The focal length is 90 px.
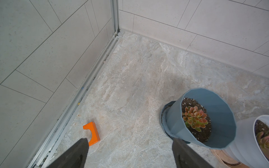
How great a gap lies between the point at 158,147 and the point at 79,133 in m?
0.262

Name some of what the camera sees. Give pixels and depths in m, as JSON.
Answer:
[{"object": "blue pot", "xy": [218, 104], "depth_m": 0.262}]

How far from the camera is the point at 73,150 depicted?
7.2cm

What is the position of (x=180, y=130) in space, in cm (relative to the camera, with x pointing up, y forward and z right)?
(-10.3, 24.0, 12.8)

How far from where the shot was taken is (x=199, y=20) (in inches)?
15.18

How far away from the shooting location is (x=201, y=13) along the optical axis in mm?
367

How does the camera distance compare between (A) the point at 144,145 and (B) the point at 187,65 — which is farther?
(B) the point at 187,65

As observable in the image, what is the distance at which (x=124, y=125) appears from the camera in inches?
12.80

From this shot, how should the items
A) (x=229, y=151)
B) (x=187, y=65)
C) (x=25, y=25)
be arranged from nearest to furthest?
(x=25, y=25)
(x=229, y=151)
(x=187, y=65)

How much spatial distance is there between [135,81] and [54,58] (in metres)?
0.278

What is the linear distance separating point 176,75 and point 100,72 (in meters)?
0.335

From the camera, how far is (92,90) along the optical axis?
1.206 feet

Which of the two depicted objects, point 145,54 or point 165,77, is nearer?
point 165,77

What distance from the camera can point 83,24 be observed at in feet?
1.085

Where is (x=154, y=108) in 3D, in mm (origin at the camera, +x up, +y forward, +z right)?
(-73, 355, 91)

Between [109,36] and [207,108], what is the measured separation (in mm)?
526

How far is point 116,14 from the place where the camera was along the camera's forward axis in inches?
18.46

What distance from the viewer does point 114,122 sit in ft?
1.070
